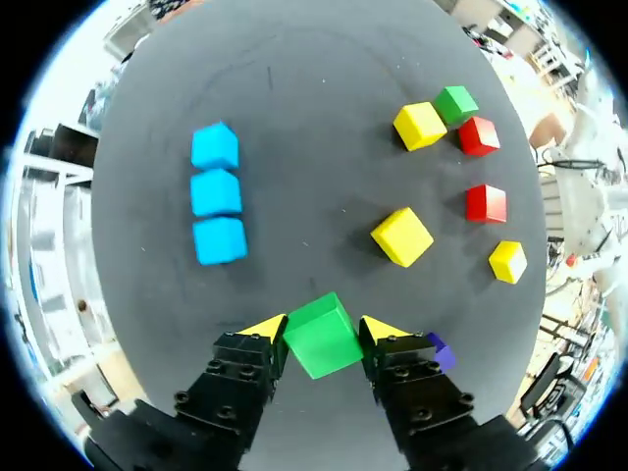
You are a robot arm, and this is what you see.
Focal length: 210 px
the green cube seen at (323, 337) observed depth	9 centimeters
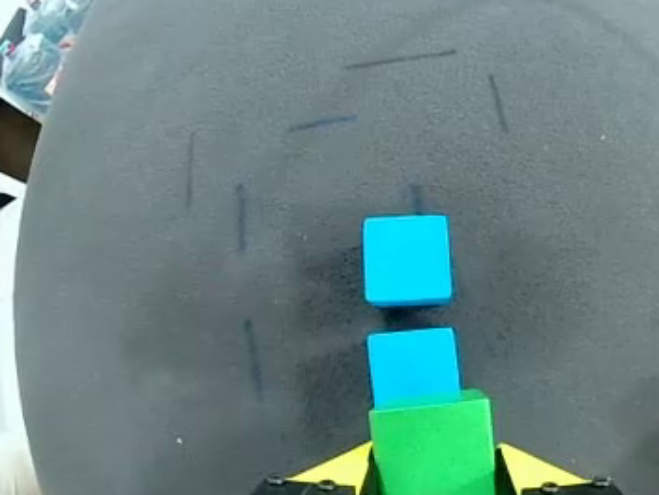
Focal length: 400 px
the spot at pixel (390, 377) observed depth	13 centimeters
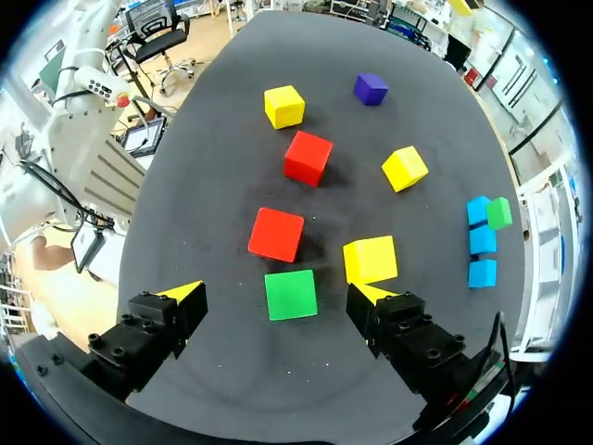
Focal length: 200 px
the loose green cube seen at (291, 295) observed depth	11 centimeters
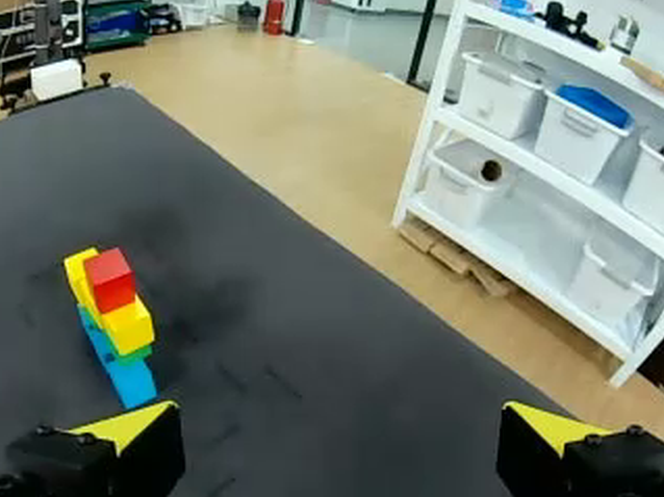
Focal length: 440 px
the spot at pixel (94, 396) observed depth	32 centimeters
